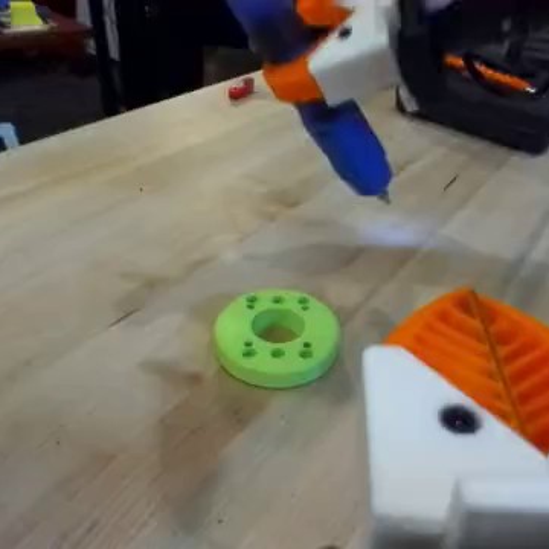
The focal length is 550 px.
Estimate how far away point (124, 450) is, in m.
0.33
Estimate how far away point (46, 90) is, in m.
3.10
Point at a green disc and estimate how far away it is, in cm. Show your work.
Pixel: (276, 327)
Endpoints: (214, 338), (339, 338)
Apparent size = 339 − 214 = 125 px
True size ≈ 8.7 cm
Distance = focal length × true size / apparent size = 550 × 8.7 / 125 = 38.3 cm
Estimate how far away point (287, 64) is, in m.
0.36
